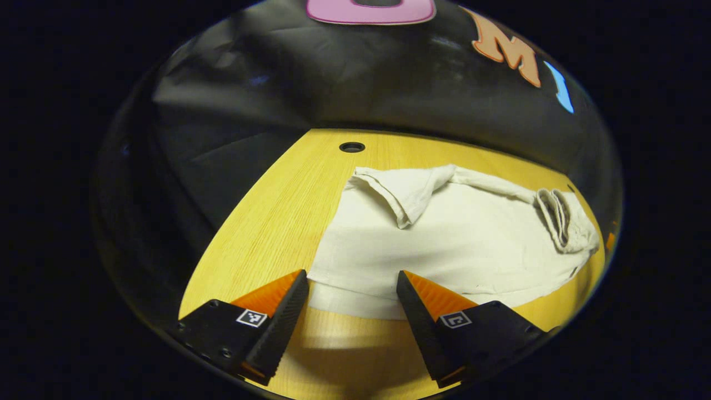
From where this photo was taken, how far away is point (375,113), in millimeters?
about 377 mm
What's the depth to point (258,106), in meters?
about 0.328 m
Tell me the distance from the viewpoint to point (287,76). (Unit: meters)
about 0.276 m
